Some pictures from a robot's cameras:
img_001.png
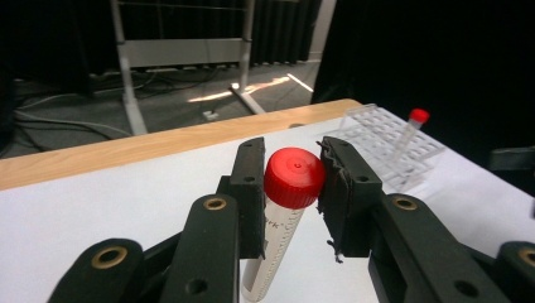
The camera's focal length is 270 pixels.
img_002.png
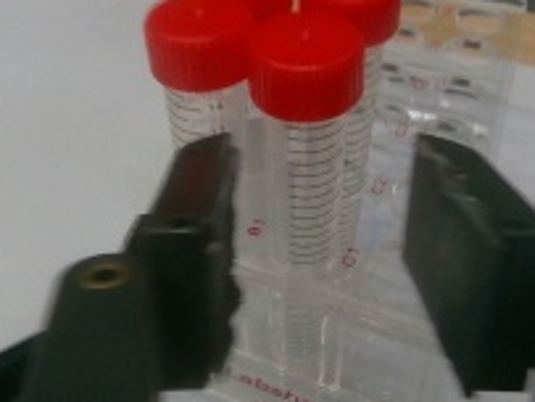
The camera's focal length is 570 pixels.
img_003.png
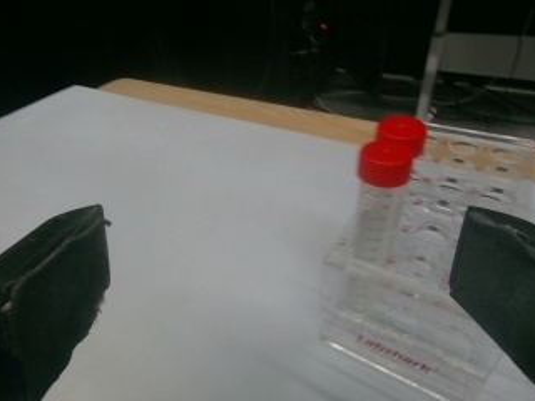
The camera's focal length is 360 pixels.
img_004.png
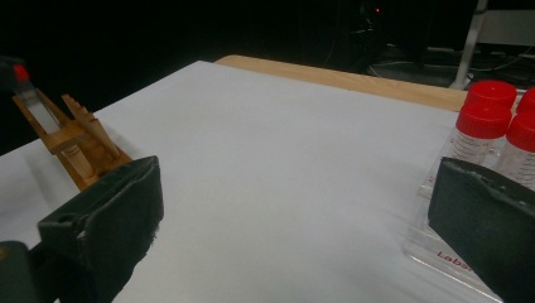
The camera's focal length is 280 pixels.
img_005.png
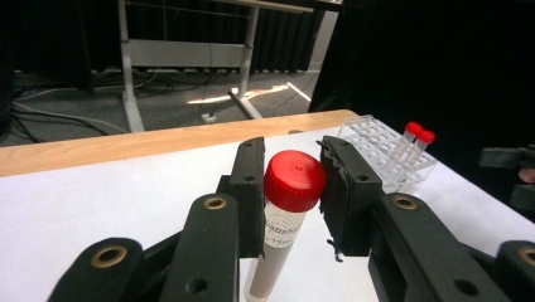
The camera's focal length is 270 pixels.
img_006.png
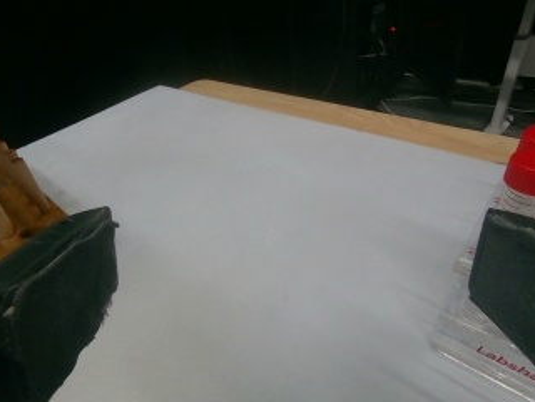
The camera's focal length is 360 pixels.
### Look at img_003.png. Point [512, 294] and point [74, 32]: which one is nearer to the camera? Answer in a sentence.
Looking at point [512, 294] and point [74, 32], the camera sits closer to point [512, 294].

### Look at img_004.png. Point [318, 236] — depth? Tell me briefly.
The distance between the lens and point [318, 236] is 24.0 centimeters.

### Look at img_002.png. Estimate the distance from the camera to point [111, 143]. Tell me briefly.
Along the camera's viewing axis, point [111, 143] is 27.1 centimeters out.

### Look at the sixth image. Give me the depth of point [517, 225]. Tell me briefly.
The depth at point [517, 225] is 7.7 centimeters.

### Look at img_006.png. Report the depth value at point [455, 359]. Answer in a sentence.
From where the picture was taken, point [455, 359] is about 21.2 centimeters away.

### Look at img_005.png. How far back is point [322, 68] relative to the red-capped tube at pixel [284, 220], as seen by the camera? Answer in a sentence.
Compared with the red-capped tube at pixel [284, 220], point [322, 68] is farther from the lens by 149.6 centimeters.

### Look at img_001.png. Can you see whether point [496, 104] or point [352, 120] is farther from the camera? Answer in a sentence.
Comparing how far point [496, 104] and point [352, 120] are from the camera, the farther is point [496, 104].

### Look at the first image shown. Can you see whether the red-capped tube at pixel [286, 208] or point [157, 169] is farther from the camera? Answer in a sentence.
Between the red-capped tube at pixel [286, 208] and point [157, 169], the greater distance from the camera belongs to point [157, 169].

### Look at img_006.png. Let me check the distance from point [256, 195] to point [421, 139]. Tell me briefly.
The distance of point [256, 195] from point [421, 139] is about 22.6 centimeters.

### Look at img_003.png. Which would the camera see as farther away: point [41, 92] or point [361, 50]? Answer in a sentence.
From the camera's viewpoint, the farther of point [41, 92] and point [361, 50] is point [361, 50].

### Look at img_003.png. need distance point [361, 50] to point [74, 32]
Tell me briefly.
The straight-line distance between point [361, 50] and point [74, 32] is 123.0 centimeters.

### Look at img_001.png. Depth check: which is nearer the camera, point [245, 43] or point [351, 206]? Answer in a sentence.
Checking point [245, 43] against point [351, 206], the one with less depth is point [351, 206].

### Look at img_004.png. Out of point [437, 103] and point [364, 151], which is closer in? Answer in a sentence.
Between point [364, 151] and point [437, 103], the nearer to the camera turns out to be point [364, 151].

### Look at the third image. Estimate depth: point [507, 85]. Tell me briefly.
From the lens, point [507, 85] is about 182.9 centimeters away.

